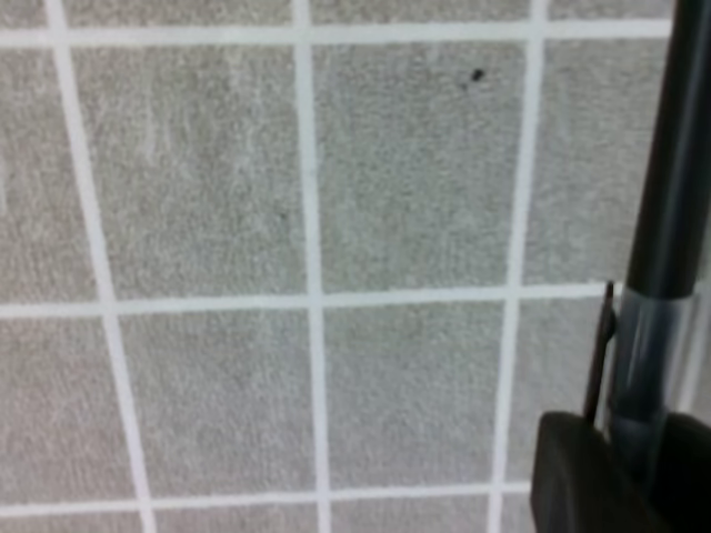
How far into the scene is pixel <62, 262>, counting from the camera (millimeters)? 125
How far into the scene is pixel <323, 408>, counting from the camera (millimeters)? 141
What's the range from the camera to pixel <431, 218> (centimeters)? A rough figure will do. 12
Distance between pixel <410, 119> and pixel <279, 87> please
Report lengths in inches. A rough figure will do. 1
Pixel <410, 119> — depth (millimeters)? 116
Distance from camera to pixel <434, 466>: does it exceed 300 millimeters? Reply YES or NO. NO
